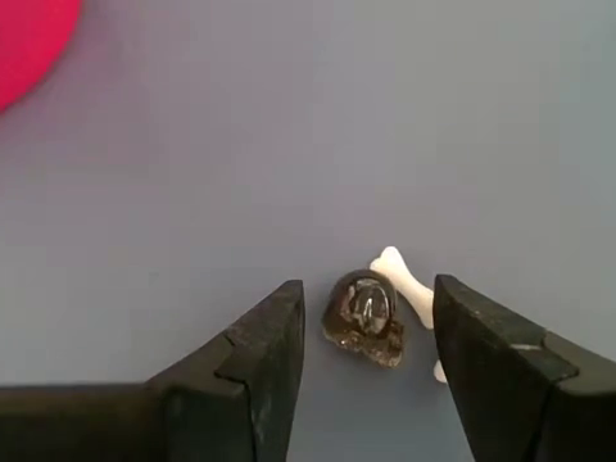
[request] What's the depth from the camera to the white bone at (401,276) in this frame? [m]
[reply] 0.108 m
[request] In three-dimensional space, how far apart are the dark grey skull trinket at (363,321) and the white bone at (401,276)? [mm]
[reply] 18 mm
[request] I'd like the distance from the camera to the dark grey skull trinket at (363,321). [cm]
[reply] 9.8 cm
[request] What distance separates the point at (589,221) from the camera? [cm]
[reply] 11.7 cm
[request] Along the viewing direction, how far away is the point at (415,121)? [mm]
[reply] 123 mm
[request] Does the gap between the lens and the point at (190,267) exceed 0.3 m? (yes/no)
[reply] No
